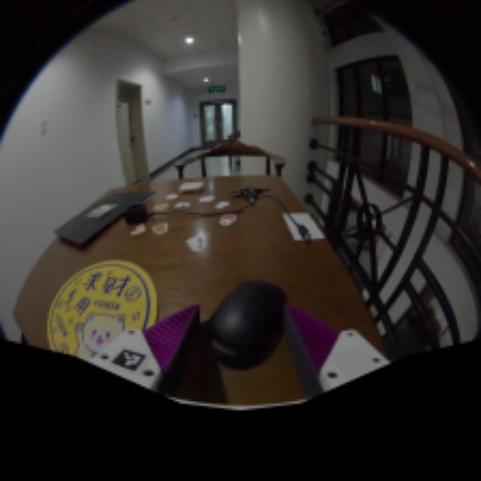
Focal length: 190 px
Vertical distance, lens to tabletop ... 18.3 cm
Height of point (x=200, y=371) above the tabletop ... 0.0 cm
